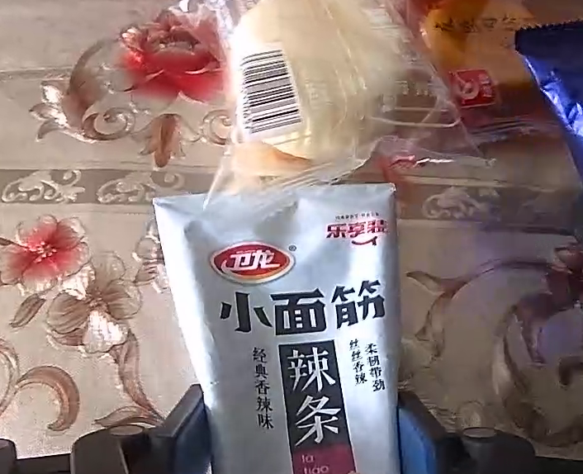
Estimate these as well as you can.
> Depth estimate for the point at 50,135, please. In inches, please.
8.3 in from the camera.
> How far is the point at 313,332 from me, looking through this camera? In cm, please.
Roughly 14.0 cm.
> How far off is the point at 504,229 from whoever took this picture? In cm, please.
20.3 cm.
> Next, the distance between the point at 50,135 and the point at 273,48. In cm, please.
About 9.1 cm.
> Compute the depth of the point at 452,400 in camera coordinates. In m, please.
Estimated at 0.173 m.
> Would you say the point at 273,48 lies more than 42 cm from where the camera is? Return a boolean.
false
